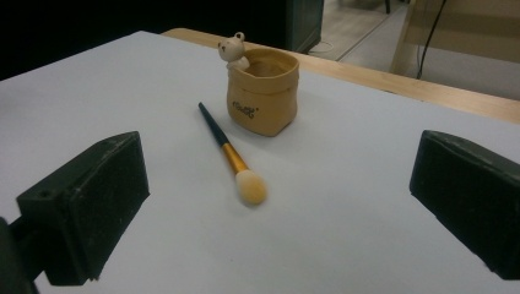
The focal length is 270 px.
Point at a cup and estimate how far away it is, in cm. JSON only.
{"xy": [264, 101], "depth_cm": 27.9}
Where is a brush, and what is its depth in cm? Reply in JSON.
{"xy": [231, 154], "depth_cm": 27.6}
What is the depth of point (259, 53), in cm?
31.6
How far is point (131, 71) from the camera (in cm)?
46.1
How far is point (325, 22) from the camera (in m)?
2.752
